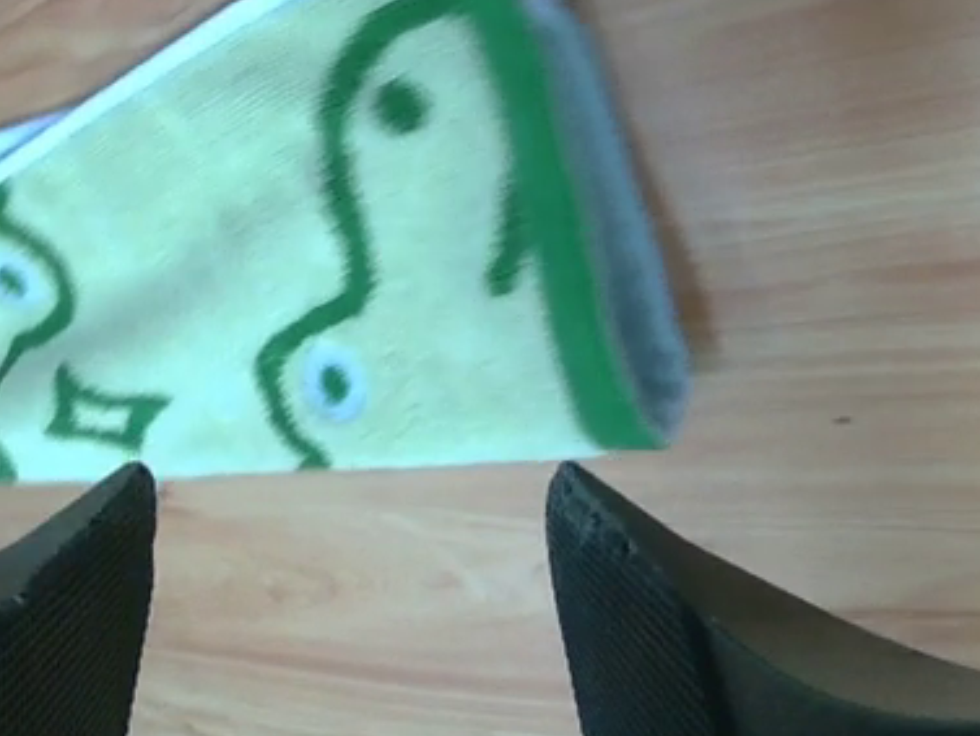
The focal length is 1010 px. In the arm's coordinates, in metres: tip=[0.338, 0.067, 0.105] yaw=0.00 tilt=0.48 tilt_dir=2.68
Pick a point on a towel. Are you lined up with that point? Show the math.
Towel: pixel (339, 237)
Where the gripper would land: (529, 219)
Offset right in the picture ~ -0.048 m
Offset up in the picture ~ -0.020 m
Picture right, in the arm's axes = (cos(yaw), sin(yaw)) = (cos(0.00), sin(0.00)) = (1.000, 0.000)
Picture up, in the arm's axes = (-sin(yaw), cos(yaw)) = (0.000, 1.000)
Move = offset right * picture right + offset up * picture up = -0.048 * (1.000, 0.000) + (-0.020) * (0.000, 1.000) = (-0.048, -0.020) m
Target = tip + move = (0.338, 0.067) + (-0.048, -0.020) = (0.290, 0.047) m
Length of the move = sqrt((-0.048)**2 + (-0.020)**2) = 0.052 m
Lined up (within 0.02 m)? 0.052 >= 0.02, so no
